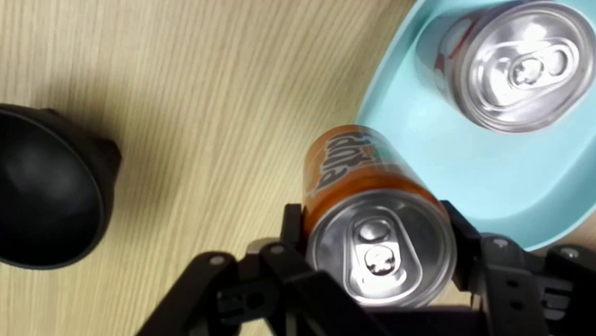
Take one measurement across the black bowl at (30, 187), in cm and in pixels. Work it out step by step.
Real size: about 11.9 cm
Opposite edges: (41, 109), (41, 269)
Size in the image = 269 - 109 = 160 px
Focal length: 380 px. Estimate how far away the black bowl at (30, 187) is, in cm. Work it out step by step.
Distance = focal length * real size / size in the image = 380 * 11.9 / 160 = 28.3 cm
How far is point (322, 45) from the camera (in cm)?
27.1
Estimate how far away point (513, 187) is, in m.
0.302
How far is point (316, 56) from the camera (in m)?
0.274
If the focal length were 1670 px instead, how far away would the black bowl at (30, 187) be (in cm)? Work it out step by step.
Distance = focal length * real size / size in the image = 1670 * 11.9 / 160 = 124.2 cm
